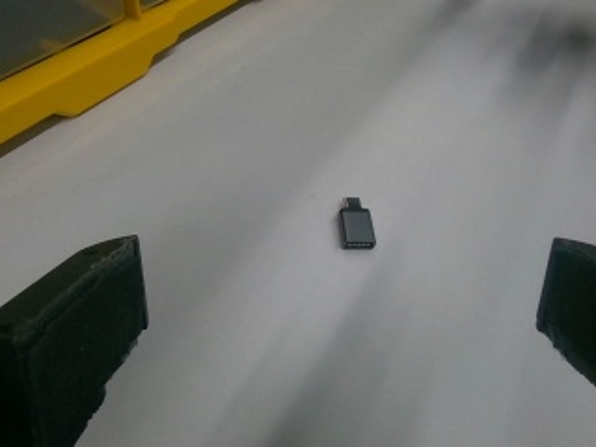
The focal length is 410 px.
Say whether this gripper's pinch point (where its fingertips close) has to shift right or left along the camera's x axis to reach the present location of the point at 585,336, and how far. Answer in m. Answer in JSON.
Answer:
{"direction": "right", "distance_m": 0.043}

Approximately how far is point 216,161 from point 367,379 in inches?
4.90

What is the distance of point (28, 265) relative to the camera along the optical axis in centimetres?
16.0

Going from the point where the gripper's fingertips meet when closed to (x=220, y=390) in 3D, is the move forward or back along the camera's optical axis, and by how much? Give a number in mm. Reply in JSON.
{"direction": "forward", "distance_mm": 29}

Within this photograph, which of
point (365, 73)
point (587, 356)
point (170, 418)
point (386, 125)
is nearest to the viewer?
point (587, 356)

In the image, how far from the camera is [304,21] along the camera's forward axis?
11.62 inches

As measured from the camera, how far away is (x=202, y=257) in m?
0.172

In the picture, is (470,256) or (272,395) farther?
(470,256)

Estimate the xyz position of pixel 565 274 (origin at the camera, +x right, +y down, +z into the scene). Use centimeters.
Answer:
(5.4, 1.0, 7.9)

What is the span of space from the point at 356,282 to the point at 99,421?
0.349 ft

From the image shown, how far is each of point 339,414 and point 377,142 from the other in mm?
145

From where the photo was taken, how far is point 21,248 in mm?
164

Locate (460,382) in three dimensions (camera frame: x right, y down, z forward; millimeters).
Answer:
(62, 61, 152)

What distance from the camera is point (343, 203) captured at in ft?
0.651

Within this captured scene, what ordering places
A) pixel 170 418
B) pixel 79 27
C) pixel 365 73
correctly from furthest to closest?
pixel 365 73, pixel 79 27, pixel 170 418

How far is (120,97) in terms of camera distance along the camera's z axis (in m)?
0.222

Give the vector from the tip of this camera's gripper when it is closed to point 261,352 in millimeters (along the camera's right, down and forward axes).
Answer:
(-25, 41, 38)

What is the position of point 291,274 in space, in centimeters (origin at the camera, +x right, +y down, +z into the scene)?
(-0.3, 2.2, 17.2)

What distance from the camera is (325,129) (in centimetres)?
22.8

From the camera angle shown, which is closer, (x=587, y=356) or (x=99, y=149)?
(x=587, y=356)

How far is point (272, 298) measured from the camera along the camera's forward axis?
0.540ft

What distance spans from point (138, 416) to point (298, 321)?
0.064 meters

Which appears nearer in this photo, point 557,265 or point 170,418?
point 557,265

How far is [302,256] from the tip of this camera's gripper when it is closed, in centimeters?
6.6

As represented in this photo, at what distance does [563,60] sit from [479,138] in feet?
0.449

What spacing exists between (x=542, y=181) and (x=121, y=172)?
0.224m

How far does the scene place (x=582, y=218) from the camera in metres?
0.210
